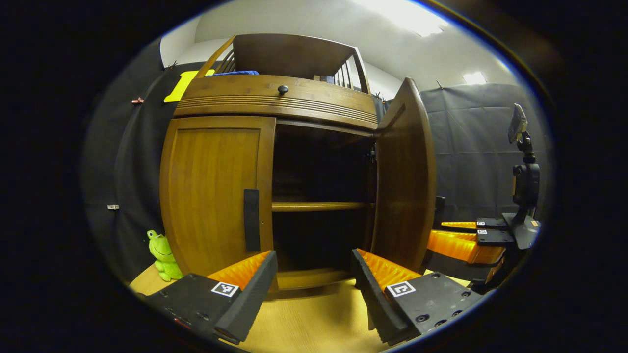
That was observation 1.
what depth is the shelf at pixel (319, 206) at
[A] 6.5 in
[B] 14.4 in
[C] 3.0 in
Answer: [B] 14.4 in
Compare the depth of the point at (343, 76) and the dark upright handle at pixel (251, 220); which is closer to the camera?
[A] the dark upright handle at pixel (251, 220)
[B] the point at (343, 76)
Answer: [A] the dark upright handle at pixel (251, 220)
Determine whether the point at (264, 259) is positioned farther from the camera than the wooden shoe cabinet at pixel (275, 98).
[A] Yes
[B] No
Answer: [B] No
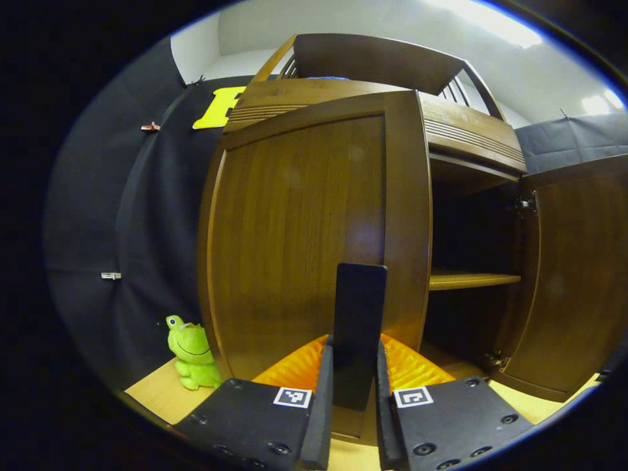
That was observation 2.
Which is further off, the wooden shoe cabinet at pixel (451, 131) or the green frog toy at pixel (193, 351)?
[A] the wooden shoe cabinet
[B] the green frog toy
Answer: [B] the green frog toy
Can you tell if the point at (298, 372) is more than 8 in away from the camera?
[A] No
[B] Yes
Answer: [A] No
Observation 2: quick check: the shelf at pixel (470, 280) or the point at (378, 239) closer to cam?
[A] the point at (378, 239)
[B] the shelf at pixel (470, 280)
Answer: [A] the point at (378, 239)
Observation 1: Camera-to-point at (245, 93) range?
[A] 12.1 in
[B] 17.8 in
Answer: [A] 12.1 in
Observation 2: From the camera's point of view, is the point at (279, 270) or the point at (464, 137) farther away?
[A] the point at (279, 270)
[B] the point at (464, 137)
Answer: [B] the point at (464, 137)
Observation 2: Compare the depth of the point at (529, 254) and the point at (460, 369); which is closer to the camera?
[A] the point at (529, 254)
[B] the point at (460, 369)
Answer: [A] the point at (529, 254)
